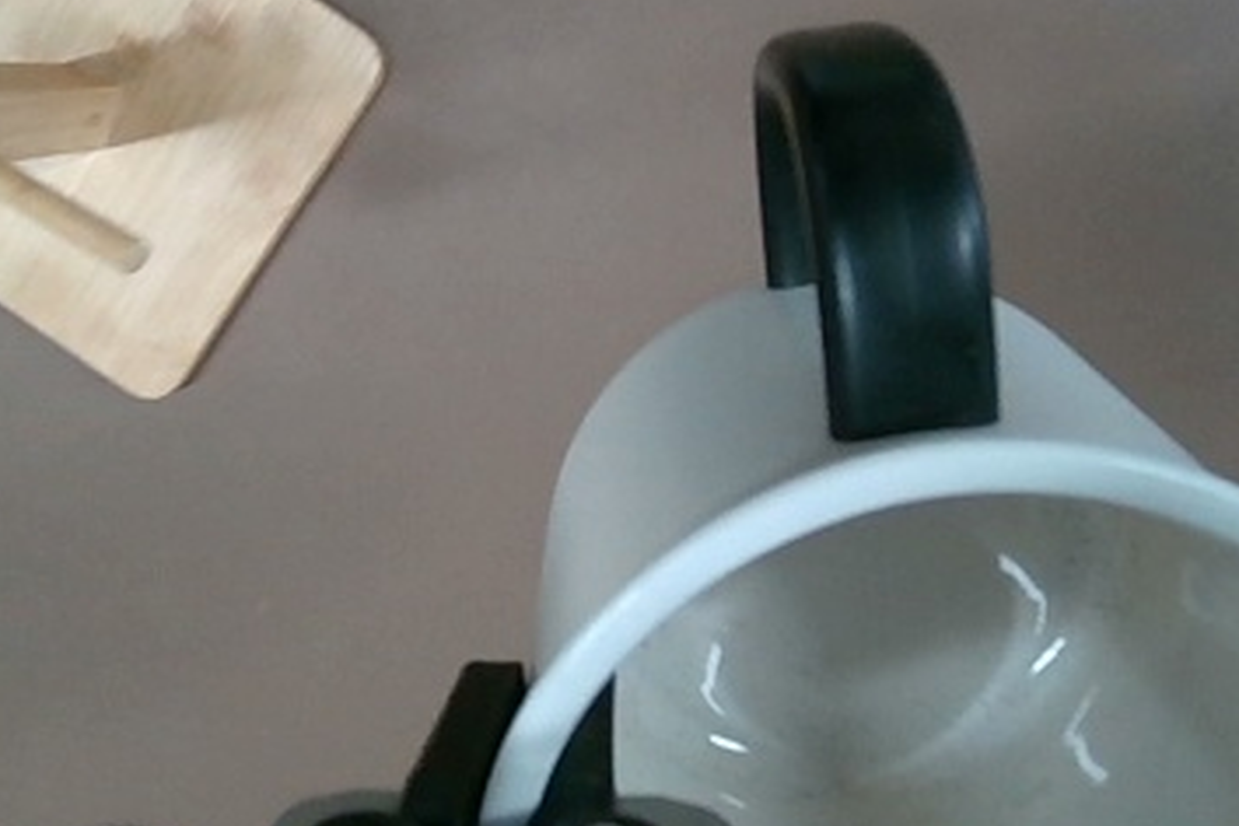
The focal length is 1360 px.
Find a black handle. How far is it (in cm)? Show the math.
Location: (873, 215)
Edges: (854, 25), (895, 432)
Size in pixels = √((895 - 854)² + (432 - 25)²) = 409 px
True size ≈ 3.9 cm
Distance from the camera = focal length × true size / size in pixels = 1360 × 3.9 / 409 = 13.0 cm
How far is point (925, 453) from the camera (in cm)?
11.5
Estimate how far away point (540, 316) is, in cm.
50.2
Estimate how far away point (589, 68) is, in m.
0.49
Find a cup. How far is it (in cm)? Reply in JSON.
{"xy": [904, 593], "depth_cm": 19.7}
